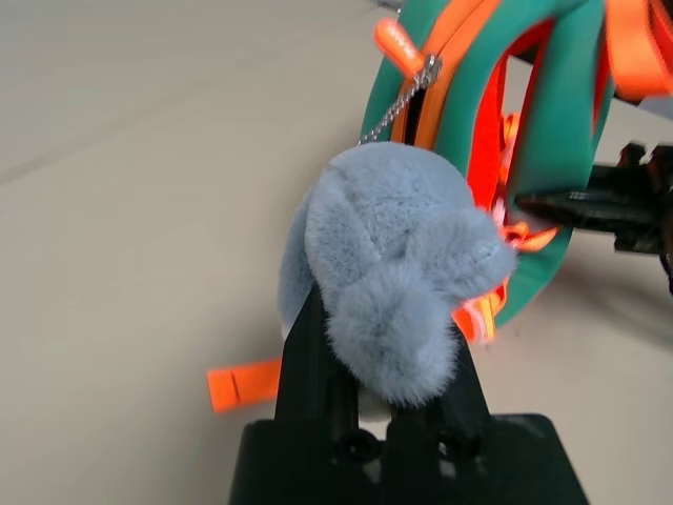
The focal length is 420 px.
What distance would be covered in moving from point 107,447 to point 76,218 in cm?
19.0

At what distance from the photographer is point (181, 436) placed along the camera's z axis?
0.246 m

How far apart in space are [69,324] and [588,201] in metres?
0.347

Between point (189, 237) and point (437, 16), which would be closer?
point (437, 16)

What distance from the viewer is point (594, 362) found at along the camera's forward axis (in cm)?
33.3

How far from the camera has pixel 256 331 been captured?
0.299m

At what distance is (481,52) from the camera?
19.2 centimetres

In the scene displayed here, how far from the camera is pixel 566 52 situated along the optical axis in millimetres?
208

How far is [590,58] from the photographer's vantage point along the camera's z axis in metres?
0.207

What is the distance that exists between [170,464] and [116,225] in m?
0.196

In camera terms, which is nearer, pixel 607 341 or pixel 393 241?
pixel 393 241

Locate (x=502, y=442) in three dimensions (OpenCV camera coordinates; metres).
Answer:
(0.025, 0.028, 0.062)

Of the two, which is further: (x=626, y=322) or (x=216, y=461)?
(x=626, y=322)

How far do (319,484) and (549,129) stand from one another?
0.238 m

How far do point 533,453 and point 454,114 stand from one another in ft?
0.574

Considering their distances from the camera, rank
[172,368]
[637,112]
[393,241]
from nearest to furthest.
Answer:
1. [393,241]
2. [172,368]
3. [637,112]

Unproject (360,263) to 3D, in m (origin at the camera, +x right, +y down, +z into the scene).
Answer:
(0.005, 0.002, 0.096)

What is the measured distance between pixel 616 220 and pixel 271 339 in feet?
0.791

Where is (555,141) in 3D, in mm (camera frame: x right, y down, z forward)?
(125, -65, 236)

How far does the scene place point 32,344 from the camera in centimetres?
26.5

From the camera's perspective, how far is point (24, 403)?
242 millimetres

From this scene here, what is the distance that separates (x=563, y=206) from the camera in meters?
0.259

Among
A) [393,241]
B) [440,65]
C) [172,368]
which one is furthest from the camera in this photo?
[172,368]
